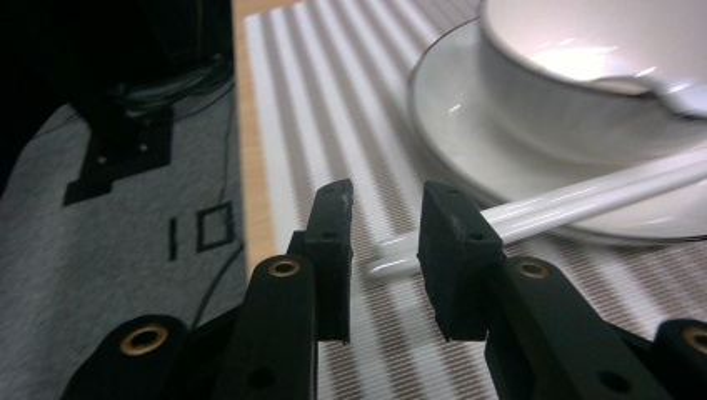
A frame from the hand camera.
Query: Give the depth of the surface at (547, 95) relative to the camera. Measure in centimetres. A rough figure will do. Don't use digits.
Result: Thirteen centimetres
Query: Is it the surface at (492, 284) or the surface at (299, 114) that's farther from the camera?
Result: The surface at (299, 114)
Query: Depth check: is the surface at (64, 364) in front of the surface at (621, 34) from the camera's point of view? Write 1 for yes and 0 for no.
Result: 0
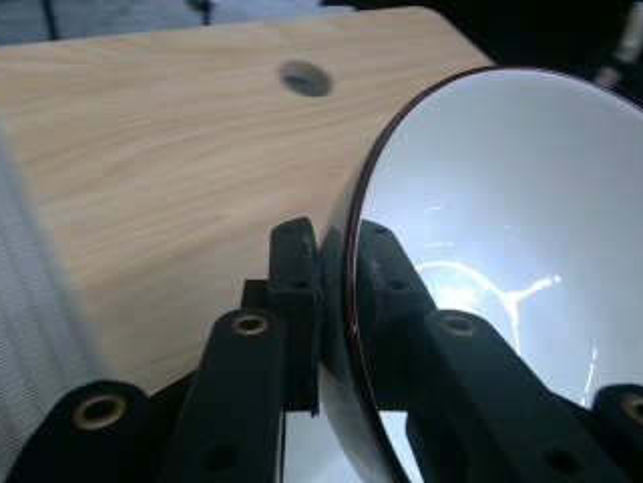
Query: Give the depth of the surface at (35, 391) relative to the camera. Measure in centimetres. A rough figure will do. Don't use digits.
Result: Nineteen centimetres
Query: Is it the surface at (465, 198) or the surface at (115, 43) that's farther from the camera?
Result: The surface at (115, 43)
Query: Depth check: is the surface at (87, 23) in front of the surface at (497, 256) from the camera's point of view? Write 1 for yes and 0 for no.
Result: 0
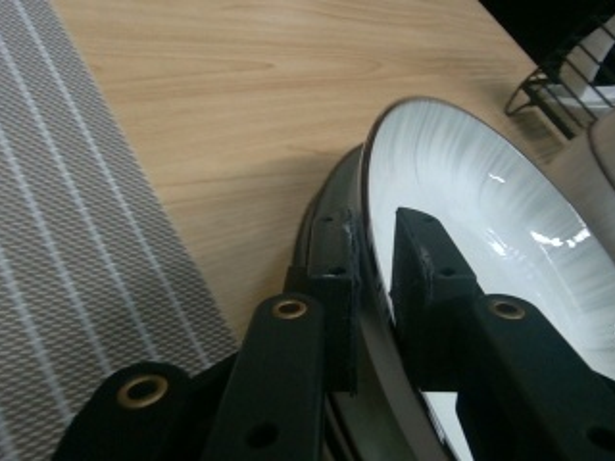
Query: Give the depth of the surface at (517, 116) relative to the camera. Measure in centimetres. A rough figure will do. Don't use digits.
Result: Thirty-six centimetres
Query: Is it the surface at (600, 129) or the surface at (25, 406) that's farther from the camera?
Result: The surface at (600, 129)
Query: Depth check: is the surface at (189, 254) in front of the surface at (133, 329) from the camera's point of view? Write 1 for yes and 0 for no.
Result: 0
